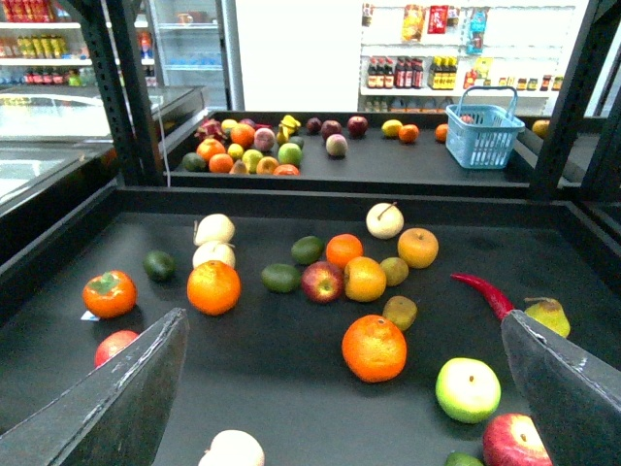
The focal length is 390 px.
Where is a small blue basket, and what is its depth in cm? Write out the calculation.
Position in the image: (481, 143)
Edges: (448, 127), (524, 127)
Size in pixels = 524 - 448 = 76 px
Actual size ~ 28.7 cm
Depth = focal length * actual size / size in pixels = 390 * 28.7 / 76 = 147.3 cm
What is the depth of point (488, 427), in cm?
49.8
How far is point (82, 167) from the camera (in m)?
0.965
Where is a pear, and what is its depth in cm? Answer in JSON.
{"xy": [546, 311], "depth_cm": 64.2}
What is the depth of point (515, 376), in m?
0.095
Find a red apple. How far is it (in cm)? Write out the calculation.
Position in the image: (322, 277)
Edges: (301, 282), (343, 282)
Size in pixels = 343 - 301 = 42 px
Actual size ~ 8.1 cm
Depth = focal length * actual size / size in pixels = 390 * 8.1 / 42 = 75.2 cm
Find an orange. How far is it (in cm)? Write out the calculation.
Position in the image: (374, 347)
Edges: (351, 325), (399, 373)
Size in pixels = sqrt((399 - 351)**2 + (373 - 325)**2) = 68 px
Actual size ~ 9.8 cm
Depth = focal length * actual size / size in pixels = 390 * 9.8 / 68 = 56.2 cm
